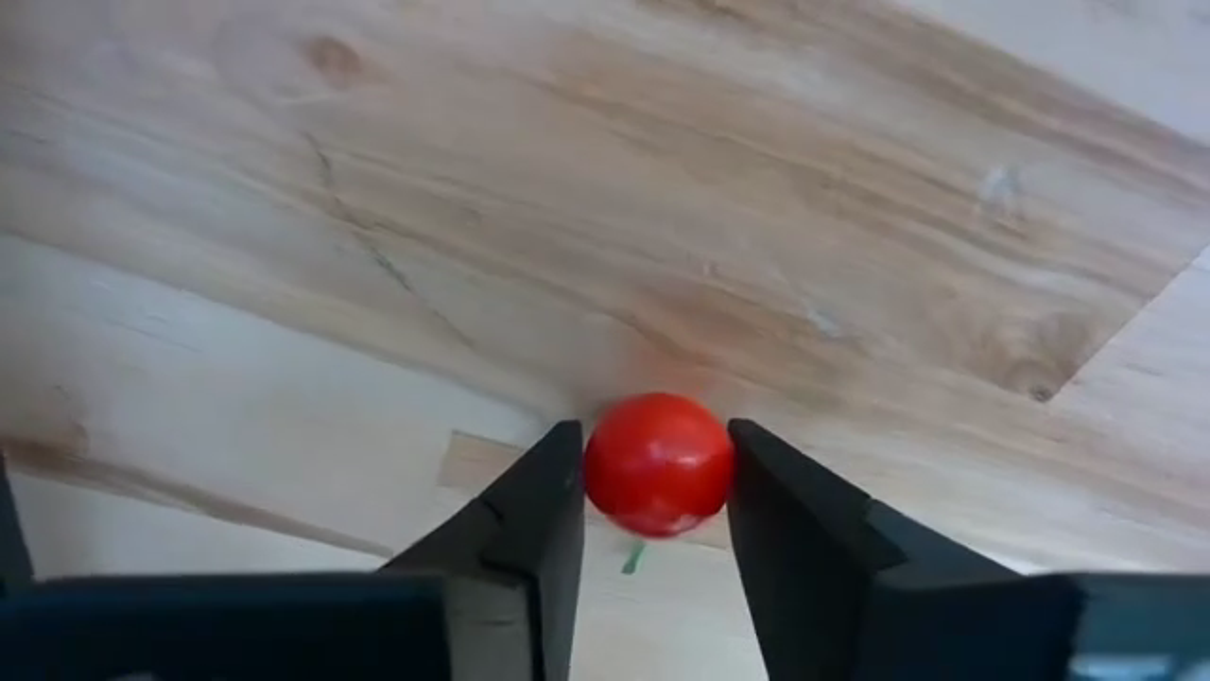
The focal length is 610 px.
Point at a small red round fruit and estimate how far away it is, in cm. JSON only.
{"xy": [658, 464], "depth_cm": 9.1}
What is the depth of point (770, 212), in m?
0.089
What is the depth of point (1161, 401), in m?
0.107
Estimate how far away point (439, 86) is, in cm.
8.0
